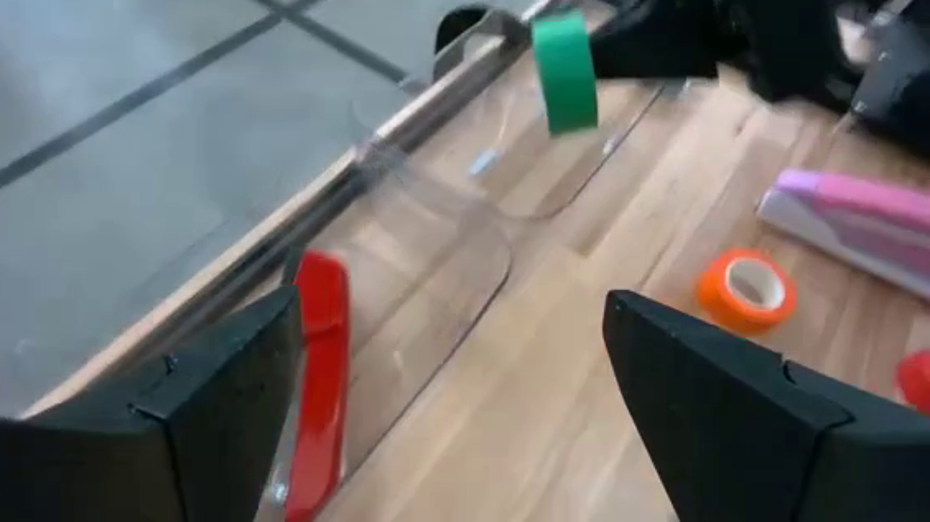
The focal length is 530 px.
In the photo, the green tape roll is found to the right of the gripper.
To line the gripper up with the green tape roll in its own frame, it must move 57 millimetres up.
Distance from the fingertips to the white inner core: 390 millimetres.
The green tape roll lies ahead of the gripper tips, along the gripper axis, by 184 millimetres.
